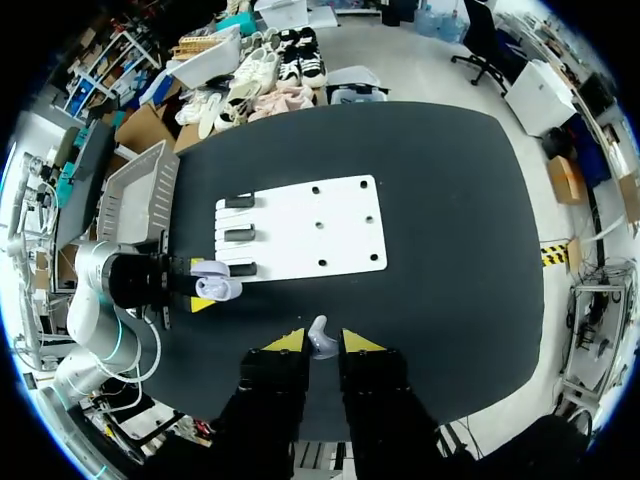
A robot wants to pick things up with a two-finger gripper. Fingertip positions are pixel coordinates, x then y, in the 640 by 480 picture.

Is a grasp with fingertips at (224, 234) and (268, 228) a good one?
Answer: Yes

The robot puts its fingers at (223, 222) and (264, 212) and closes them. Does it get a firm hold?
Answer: No

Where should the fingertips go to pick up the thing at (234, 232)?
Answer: [[226, 243], [266, 230]]

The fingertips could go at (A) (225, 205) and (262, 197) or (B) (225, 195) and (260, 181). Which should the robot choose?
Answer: A

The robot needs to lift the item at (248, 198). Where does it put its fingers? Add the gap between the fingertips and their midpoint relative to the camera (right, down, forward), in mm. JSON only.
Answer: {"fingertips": [[243, 193], [243, 214]], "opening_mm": 40, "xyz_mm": [-146, -86, 354]}

